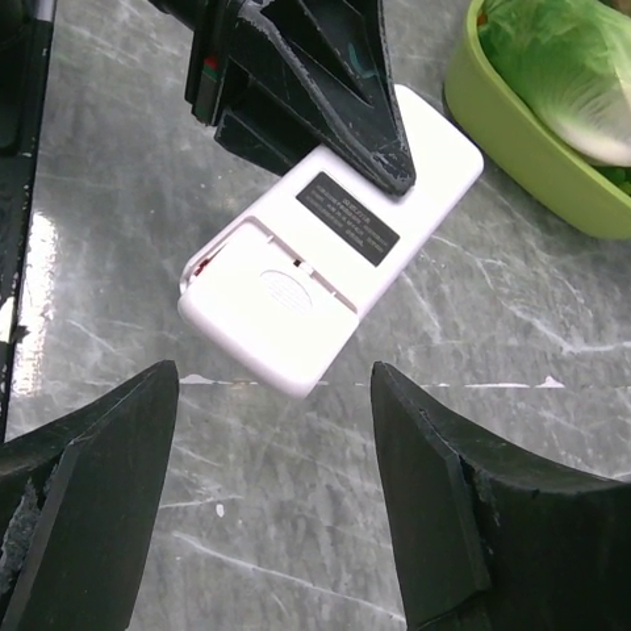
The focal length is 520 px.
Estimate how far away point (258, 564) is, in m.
0.338
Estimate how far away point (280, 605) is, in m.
0.335
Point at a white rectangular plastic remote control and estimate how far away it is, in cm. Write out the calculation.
Position in the image: (284, 285)
Edges: (273, 186), (393, 280)
Size in the image = sqrt((393 - 273)**2 + (280 - 186)**2) = 152 px
Actual size ~ 5.2 cm
Depth = focal length * actual size / size in the image = 520 * 5.2 / 152 = 17.8 cm
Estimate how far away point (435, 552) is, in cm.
8.2
